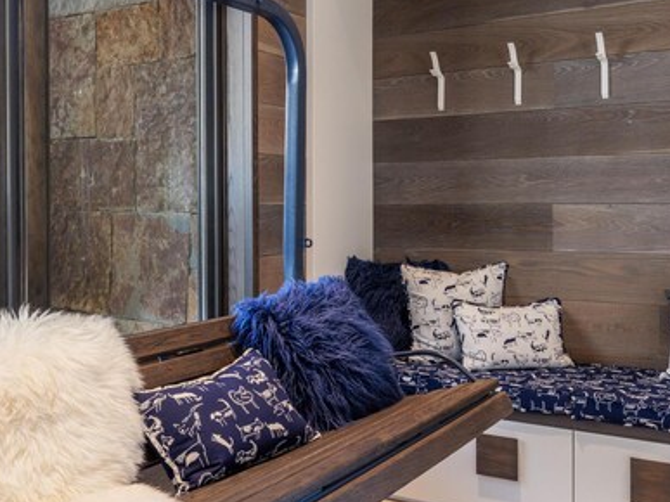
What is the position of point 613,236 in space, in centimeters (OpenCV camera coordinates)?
(105, -6, 309)

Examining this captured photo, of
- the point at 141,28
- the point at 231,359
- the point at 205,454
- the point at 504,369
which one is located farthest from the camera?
the point at 504,369

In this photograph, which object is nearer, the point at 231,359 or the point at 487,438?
the point at 231,359

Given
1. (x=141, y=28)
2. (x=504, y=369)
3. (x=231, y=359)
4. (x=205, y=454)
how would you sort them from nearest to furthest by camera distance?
(x=205, y=454)
(x=231, y=359)
(x=141, y=28)
(x=504, y=369)

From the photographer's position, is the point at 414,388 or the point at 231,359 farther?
the point at 414,388

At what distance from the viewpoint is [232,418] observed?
5.55 feet

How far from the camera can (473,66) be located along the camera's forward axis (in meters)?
3.32

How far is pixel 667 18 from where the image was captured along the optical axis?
9.78 feet

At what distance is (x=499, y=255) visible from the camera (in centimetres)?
331

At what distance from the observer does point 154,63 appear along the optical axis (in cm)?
255

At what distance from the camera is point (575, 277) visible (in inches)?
125

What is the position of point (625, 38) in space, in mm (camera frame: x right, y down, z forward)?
(1097, -803, 3051)

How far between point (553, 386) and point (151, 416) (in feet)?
5.09

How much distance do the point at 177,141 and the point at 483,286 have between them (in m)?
1.34

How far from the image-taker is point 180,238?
266 centimetres

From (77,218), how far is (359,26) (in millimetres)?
1687

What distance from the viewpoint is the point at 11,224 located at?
202 centimetres

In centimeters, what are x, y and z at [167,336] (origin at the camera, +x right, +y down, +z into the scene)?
(-38, 19, 181)

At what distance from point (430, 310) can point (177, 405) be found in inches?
65.8

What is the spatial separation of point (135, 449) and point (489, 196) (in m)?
2.15

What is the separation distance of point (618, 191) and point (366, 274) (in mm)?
1018

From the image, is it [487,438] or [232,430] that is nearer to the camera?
[232,430]

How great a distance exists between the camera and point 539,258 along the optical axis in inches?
127
